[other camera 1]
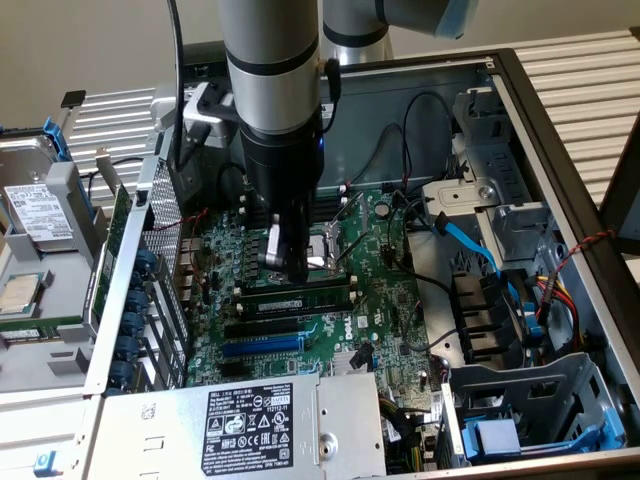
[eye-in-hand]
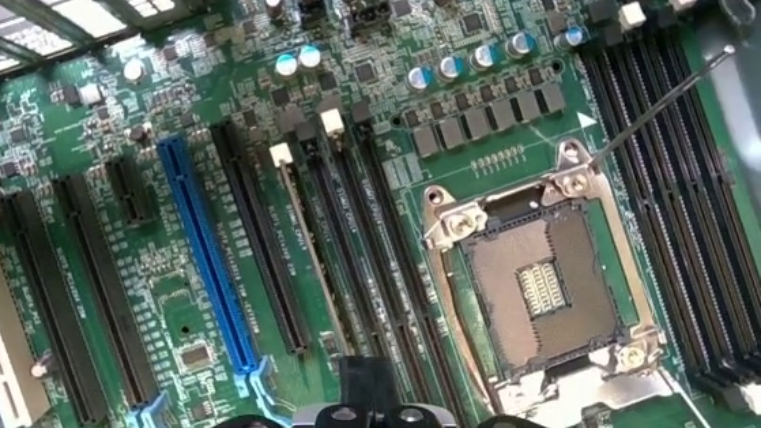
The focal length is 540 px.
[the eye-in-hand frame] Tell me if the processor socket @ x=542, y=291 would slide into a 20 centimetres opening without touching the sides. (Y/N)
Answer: Y
